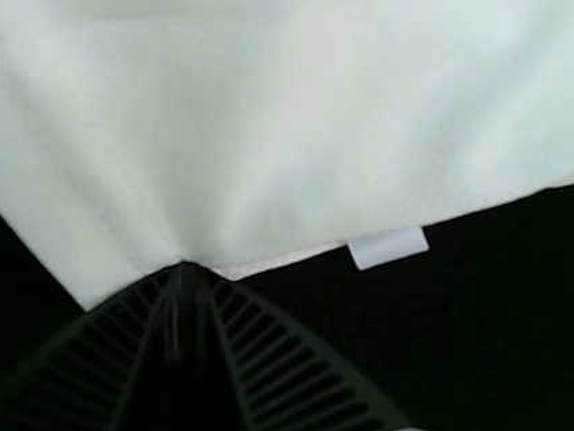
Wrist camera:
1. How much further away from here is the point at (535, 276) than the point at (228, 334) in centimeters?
4.3
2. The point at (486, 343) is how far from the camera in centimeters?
16.0
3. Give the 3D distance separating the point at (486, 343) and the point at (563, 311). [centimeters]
2.1
